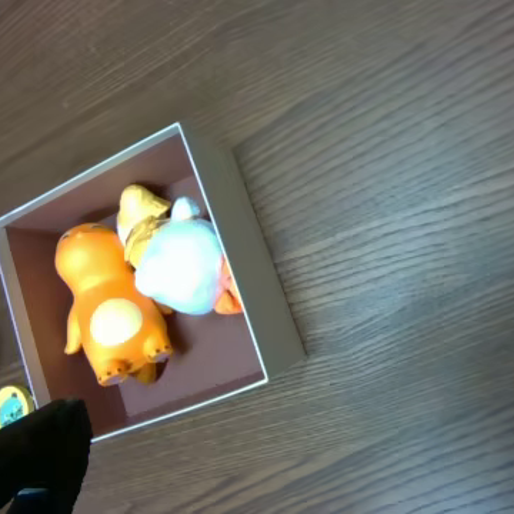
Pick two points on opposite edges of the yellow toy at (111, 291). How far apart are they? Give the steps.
True size: about 12.9 cm
Opposite edges: (104, 228), (122, 379)
Apparent size = sqrt((122 - 104)^2 + (379 - 228)^2) = 152 px
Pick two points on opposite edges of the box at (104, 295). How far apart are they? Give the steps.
True size: about 21.3 cm
Opposite edges: (16, 328), (261, 238)
Apparent size = sqrt((261 - 16)^2 + (328 - 238)^2) = 261 px
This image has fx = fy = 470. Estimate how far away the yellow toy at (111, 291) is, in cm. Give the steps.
Distance from the camera = focal length * true size / apparent size = 470 * 12.9 / 152 = 39.9 cm
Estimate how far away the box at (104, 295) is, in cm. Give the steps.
Distance from the camera = focal length * true size / apparent size = 470 * 21.3 / 261 = 38.4 cm
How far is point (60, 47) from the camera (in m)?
0.479
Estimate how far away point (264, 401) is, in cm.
40.0
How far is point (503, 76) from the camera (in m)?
0.355
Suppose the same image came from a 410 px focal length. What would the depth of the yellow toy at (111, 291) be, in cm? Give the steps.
Distance from the camera = focal length * true size / apparent size = 410 * 12.9 / 152 = 34.8 cm
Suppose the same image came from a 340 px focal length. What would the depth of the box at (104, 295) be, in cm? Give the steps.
Distance from the camera = focal length * true size / apparent size = 340 * 21.3 / 261 = 27.7 cm
